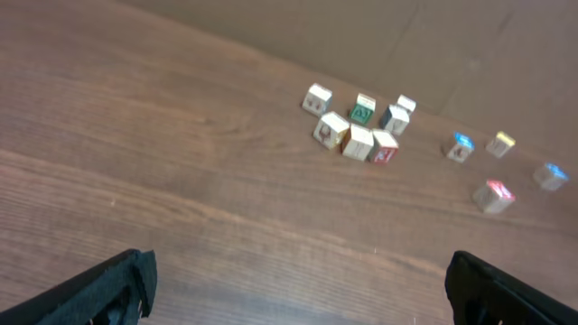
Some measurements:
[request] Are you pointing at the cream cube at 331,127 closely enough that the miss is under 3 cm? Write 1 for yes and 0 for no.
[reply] 0
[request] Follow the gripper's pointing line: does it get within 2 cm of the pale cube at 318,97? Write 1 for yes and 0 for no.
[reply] 0
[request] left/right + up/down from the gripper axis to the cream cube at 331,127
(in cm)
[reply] To center the cream cube at 331,127 on the tool axis, the gripper moves 5.0 cm right and 4.6 cm down.
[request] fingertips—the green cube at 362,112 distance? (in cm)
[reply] The fingertips are 38.0 cm from the green cube at 362,112.
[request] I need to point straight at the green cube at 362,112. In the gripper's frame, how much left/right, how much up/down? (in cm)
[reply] The in-plane displacement from the gripper axis to the green cube at 362,112 amounts to 10.8 cm right and 5.3 cm down.
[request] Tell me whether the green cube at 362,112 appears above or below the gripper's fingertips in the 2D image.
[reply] The green cube at 362,112 appears above the gripper's fingertips in the 2D image.
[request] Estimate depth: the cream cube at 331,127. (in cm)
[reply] About 35.8 cm.
